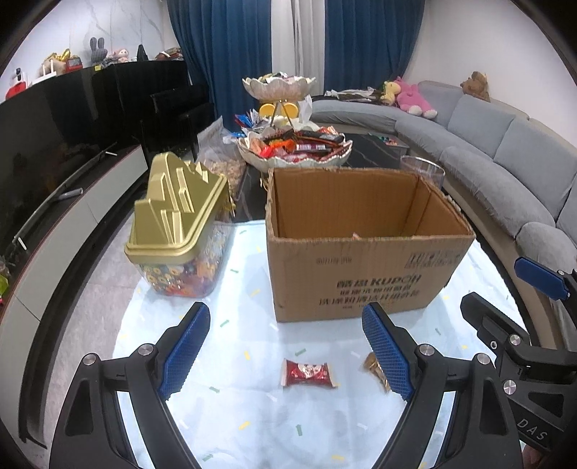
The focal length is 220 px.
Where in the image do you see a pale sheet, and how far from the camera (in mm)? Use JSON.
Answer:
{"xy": [252, 408], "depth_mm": 204}

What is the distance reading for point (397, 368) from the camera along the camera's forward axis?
0.069m

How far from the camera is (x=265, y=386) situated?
0.737 feet

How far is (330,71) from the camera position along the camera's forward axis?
1927mm

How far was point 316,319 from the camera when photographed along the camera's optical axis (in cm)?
28.3

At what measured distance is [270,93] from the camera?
1.475 ft

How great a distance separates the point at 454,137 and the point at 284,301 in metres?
1.867

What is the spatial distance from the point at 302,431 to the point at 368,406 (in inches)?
3.23

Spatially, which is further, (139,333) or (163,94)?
(163,94)

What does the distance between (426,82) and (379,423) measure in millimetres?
3126

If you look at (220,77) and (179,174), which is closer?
(179,174)

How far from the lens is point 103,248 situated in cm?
100.8

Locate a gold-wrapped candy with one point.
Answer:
(375, 366)

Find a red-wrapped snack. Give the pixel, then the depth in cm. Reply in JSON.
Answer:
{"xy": [307, 373], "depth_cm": 22.1}

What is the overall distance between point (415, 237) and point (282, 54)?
2.561 metres

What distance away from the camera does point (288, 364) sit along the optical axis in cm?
23.3

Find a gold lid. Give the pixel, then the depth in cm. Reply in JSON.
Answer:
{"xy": [180, 217], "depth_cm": 26.0}

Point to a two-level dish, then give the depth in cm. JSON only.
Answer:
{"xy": [294, 144], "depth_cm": 46.6}

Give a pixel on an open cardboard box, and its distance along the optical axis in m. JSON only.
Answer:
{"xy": [364, 274], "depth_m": 0.214}

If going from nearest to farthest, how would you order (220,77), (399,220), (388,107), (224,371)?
(224,371) < (399,220) < (388,107) < (220,77)

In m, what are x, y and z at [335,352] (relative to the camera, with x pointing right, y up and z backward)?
(0.063, -0.136, -0.255)

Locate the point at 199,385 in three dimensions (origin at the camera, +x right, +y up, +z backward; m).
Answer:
(-0.107, -0.175, -0.220)

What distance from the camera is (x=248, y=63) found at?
1769 millimetres
